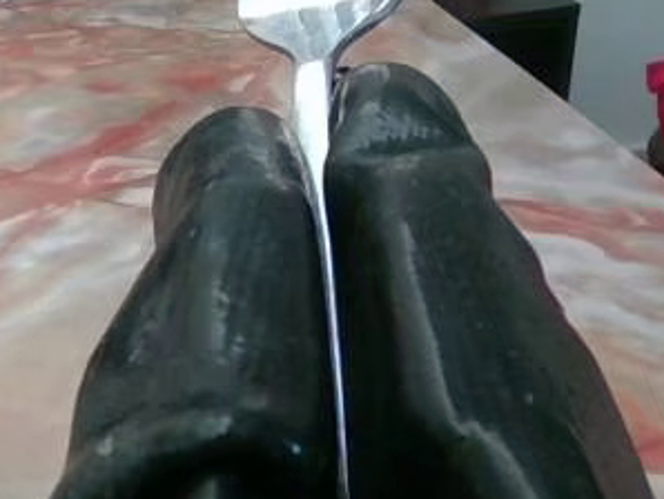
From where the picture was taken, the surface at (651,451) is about 28.6 cm away.
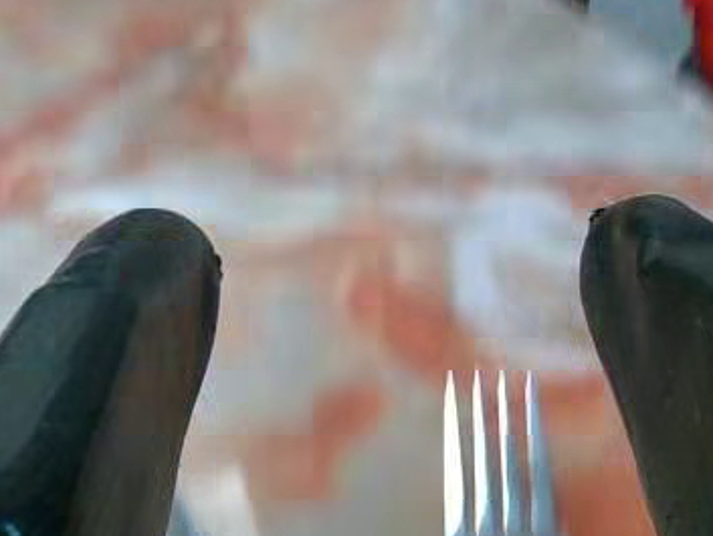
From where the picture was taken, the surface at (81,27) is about 40.6 cm away.
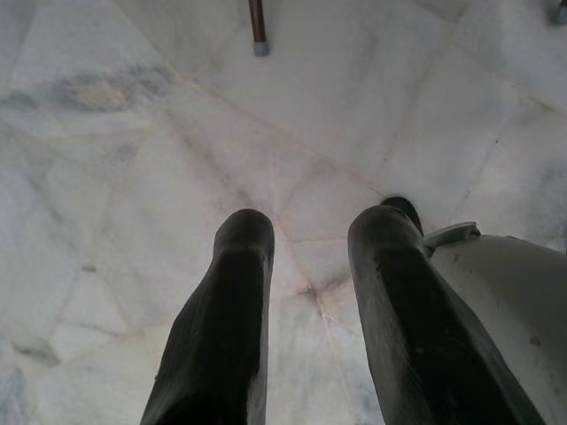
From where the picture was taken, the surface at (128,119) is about 66.7 cm away.
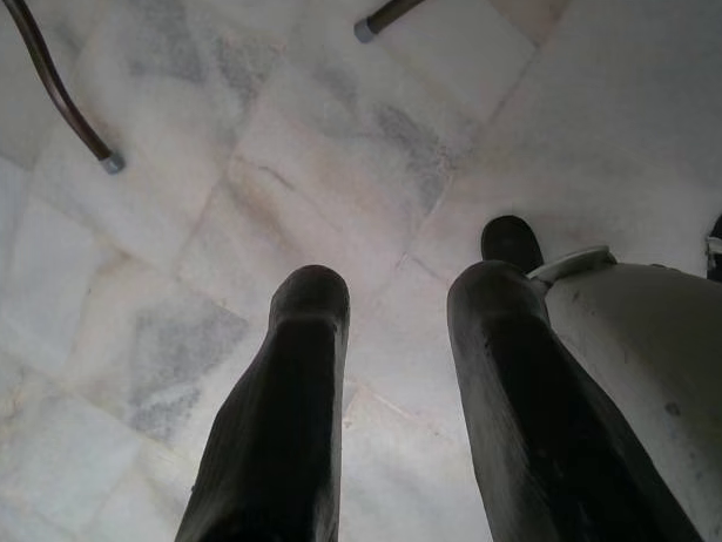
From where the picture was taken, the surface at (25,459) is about 76.9 cm away.
